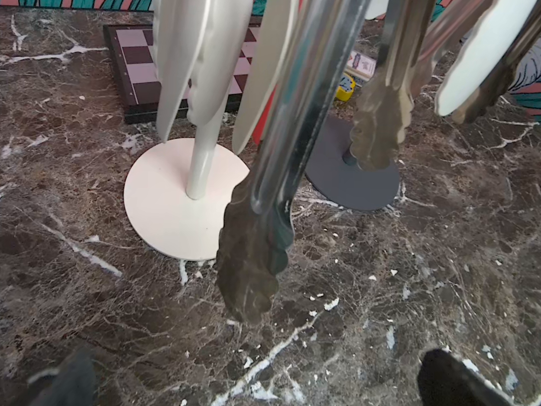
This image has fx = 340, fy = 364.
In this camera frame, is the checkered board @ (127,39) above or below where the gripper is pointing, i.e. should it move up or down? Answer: up
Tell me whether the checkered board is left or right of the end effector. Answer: left
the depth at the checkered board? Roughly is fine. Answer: 17 in
